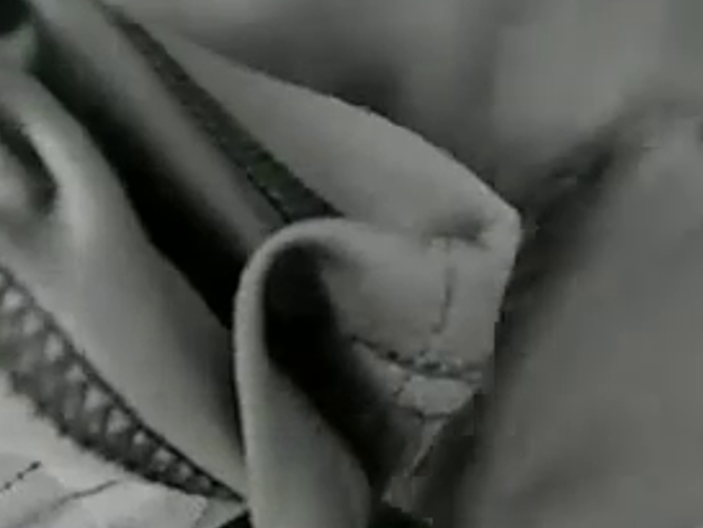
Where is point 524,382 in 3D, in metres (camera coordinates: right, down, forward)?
(0.031, 0.021, 0.206)

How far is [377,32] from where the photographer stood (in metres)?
0.20

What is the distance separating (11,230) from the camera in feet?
0.39

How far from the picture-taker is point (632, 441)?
20.8 cm

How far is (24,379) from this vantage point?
119 mm

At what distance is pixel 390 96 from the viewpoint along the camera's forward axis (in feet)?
0.66

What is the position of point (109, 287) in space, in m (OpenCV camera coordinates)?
(-0.024, 0.002, 0.118)

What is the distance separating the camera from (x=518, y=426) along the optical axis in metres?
0.21

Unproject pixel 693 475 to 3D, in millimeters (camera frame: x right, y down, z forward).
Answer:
(62, 38, 210)

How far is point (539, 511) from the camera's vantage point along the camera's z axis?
210 millimetres

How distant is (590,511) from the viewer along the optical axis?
0.692 feet

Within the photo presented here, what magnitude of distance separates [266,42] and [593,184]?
0.06m

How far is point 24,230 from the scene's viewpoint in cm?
11.7
